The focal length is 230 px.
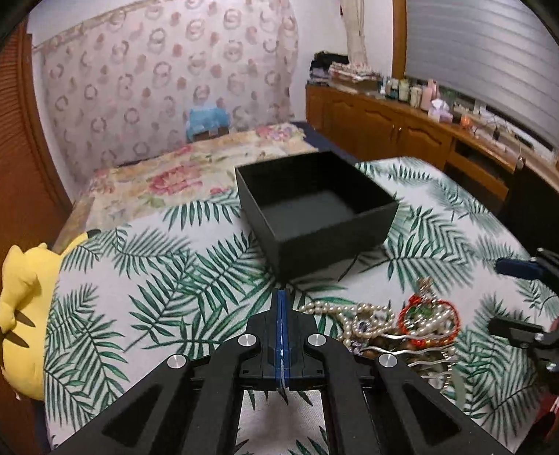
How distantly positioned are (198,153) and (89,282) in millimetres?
1088

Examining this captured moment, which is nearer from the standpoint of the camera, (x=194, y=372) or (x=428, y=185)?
(x=194, y=372)

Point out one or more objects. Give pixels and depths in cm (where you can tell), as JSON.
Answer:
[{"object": "worktop", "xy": [141, 304], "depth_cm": 18.0}, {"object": "black box", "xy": [317, 224]}]

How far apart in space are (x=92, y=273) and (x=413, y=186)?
0.481m

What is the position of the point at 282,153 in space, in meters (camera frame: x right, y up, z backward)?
(0.013, 0.369, -1.094)

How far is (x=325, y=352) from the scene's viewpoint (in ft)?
0.224

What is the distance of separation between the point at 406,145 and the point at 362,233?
4.340 feet

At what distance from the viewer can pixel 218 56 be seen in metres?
1.449

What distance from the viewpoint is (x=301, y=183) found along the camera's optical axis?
285mm

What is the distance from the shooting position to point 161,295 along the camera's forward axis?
18.8 cm

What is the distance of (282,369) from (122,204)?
105.4cm

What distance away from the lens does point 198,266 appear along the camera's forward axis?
0.215m

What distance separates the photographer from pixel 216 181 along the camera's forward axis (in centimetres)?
91.1

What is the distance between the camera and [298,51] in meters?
1.638

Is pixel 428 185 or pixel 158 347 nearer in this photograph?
pixel 158 347

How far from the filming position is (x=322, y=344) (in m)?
0.073

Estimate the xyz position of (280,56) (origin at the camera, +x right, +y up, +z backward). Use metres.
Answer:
(0.005, 1.537, -1.605)

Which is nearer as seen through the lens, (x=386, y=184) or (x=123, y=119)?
(x=386, y=184)
